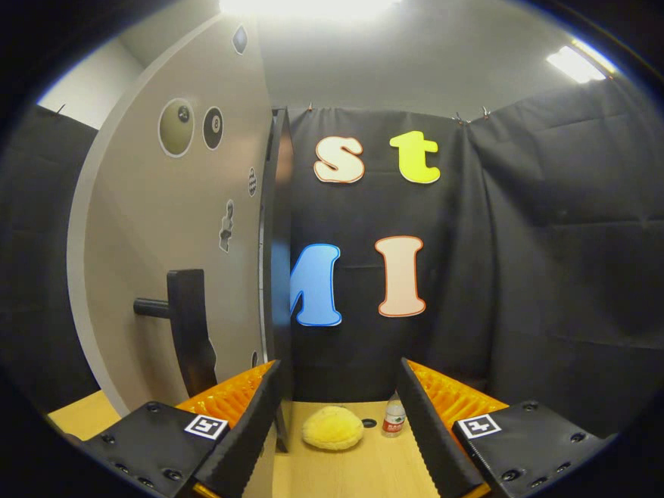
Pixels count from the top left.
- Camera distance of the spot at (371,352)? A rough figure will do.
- 31 in
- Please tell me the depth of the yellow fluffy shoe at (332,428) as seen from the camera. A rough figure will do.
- 18 in
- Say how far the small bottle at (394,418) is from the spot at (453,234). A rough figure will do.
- 28 in
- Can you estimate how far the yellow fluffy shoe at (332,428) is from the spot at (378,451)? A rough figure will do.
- 6 in
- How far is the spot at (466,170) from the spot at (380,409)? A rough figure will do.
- 42 in
